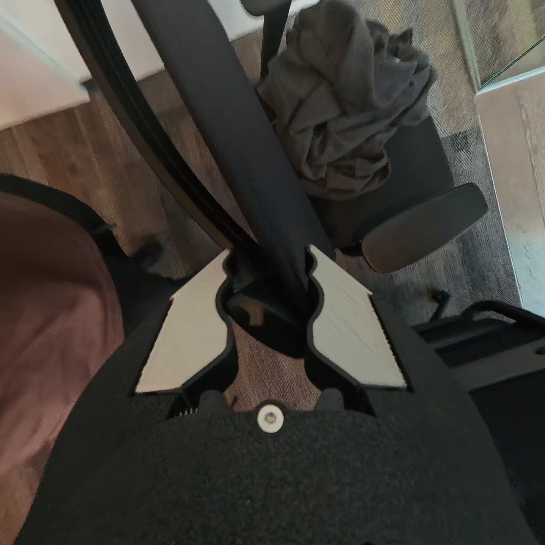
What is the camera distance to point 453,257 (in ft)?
3.454

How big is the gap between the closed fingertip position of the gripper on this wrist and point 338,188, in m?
0.467

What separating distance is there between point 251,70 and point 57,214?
3.646 feet

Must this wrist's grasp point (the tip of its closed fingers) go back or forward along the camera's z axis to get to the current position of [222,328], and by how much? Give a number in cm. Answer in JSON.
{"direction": "back", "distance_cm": 7.4}

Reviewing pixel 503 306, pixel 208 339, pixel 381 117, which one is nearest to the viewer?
pixel 208 339

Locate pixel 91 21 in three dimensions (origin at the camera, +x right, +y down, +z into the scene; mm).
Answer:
(-79, -109, 100)

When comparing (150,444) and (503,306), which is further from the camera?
(503,306)

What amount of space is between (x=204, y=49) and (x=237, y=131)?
0.050m

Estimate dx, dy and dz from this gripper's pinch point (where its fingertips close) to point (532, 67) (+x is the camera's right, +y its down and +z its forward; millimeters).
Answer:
(1092, -846, 809)

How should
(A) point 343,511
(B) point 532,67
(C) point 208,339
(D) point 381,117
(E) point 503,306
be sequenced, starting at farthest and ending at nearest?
(B) point 532,67
(E) point 503,306
(D) point 381,117
(C) point 208,339
(A) point 343,511

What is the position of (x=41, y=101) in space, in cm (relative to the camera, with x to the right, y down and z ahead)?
(-101.4, -74.9, 100.1)

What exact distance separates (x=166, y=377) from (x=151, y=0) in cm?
15.0

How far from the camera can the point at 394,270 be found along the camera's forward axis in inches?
18.15

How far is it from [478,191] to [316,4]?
46.4 centimetres

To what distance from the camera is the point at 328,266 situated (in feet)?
0.371

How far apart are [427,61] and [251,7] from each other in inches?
13.89

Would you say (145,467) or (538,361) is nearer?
(145,467)

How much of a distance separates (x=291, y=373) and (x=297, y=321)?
3.731 ft

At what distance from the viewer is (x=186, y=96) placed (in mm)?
108

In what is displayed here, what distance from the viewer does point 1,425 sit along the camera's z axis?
17.2cm

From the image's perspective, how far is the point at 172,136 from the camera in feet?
3.466

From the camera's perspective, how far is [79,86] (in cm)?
99.2

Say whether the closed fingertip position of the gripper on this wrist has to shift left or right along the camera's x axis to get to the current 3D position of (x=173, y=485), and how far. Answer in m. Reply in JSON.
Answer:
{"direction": "left", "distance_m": 0.018}

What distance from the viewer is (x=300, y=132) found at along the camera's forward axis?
0.475m

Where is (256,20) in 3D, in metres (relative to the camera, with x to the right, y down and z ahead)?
(-0.067, -1.059, 0.959)

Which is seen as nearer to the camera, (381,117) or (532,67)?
(381,117)

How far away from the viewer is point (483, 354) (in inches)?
22.25
